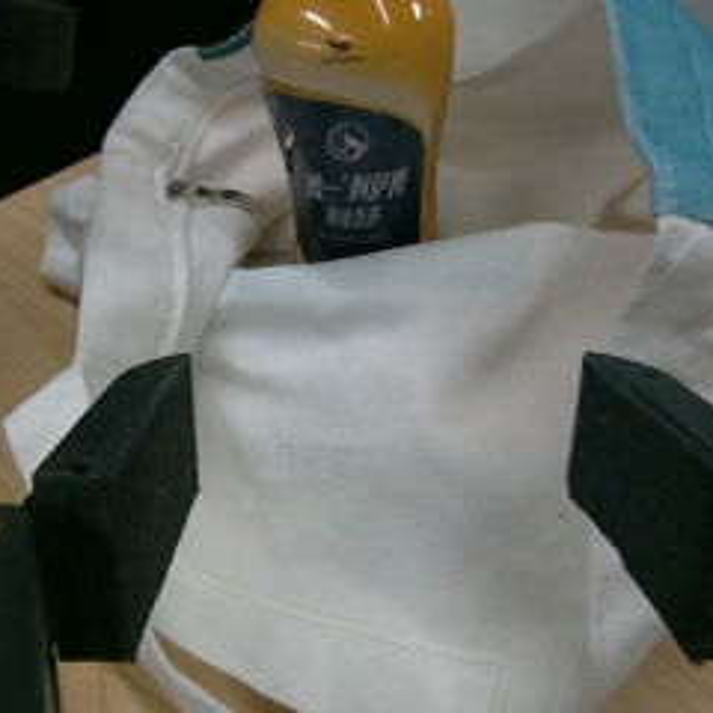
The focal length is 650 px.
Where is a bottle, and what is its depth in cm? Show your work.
Location: (357, 120)
Edges: (274, 130), (441, 130)
Span in the image = 441 - 274 = 167 px
True span ≈ 5.1 cm
Depth = focal length · true span / span in the image = 650 · 5.1 / 167 = 19.9 cm
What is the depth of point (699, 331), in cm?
13.4
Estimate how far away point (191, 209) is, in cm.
25.4
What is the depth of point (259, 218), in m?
0.27
